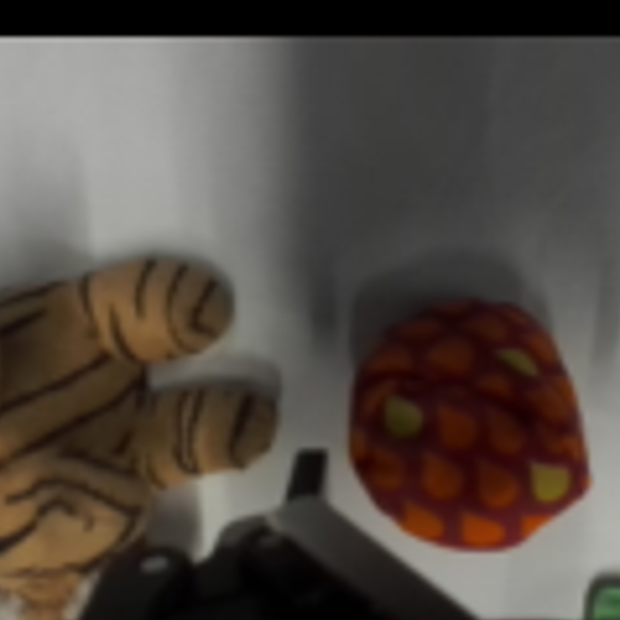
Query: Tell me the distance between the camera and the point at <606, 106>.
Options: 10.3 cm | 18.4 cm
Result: 18.4 cm
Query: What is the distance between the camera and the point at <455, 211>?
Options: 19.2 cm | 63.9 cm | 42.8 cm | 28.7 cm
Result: 19.2 cm
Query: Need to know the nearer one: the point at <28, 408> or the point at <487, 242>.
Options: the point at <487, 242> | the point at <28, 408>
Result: the point at <28, 408>
